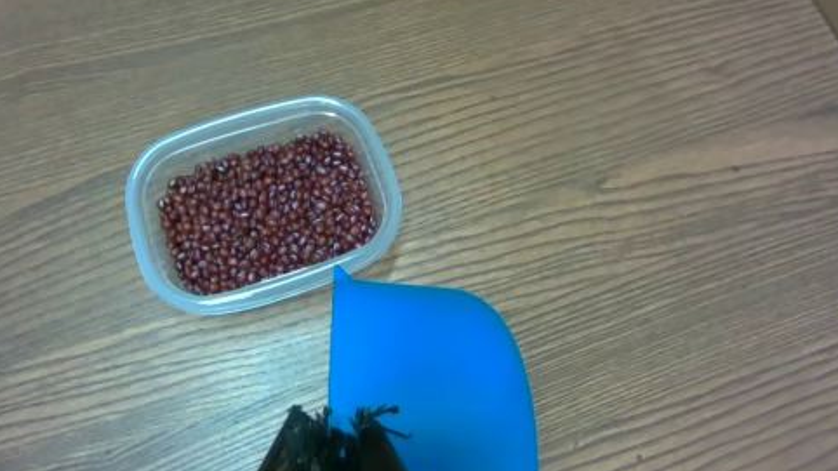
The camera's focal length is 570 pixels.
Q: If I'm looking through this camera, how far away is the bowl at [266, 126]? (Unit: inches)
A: 14.4 inches
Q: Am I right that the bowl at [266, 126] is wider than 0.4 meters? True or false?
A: false
